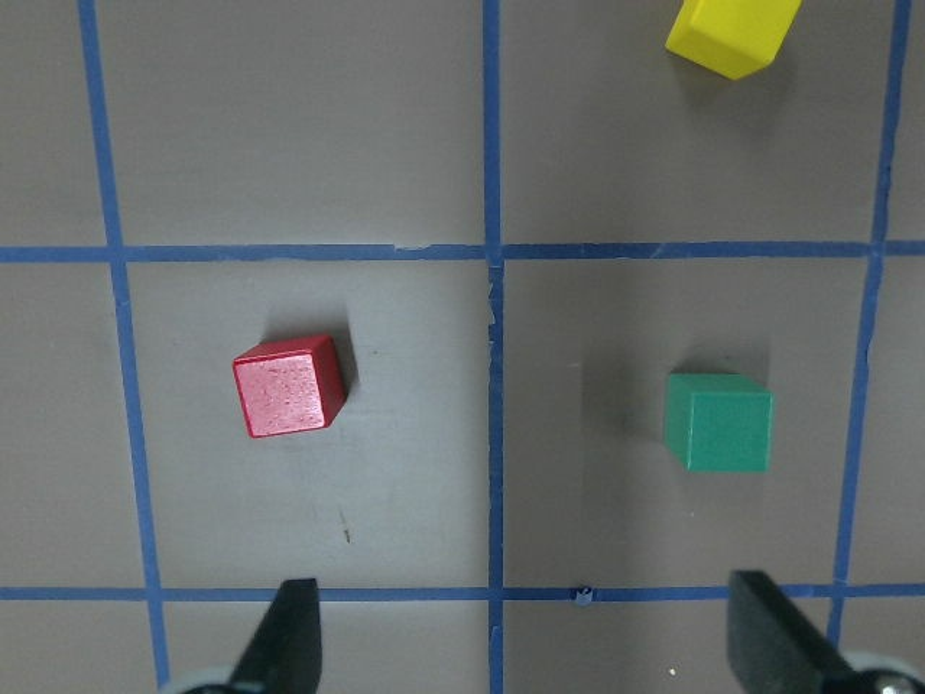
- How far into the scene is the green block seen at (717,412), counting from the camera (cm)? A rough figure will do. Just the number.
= 39
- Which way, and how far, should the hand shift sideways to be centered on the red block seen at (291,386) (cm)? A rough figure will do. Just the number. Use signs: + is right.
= -12
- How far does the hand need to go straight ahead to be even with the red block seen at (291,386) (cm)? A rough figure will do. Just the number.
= 23
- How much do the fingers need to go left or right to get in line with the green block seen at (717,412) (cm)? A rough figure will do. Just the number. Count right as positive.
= 13
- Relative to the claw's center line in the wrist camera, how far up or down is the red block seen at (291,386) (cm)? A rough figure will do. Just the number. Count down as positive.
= -1
